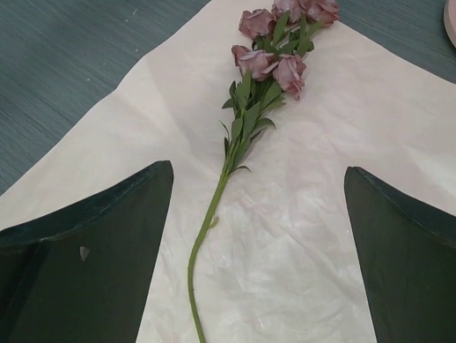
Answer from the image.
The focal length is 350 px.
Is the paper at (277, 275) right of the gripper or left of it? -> Right.
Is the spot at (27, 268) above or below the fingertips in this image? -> Below.
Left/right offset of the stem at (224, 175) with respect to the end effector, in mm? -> 39 mm to the left.
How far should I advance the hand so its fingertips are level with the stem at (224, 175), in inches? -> 4.9 in.
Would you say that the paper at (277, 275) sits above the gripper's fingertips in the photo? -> No.
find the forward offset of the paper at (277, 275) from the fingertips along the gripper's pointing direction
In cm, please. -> 3.0 cm.
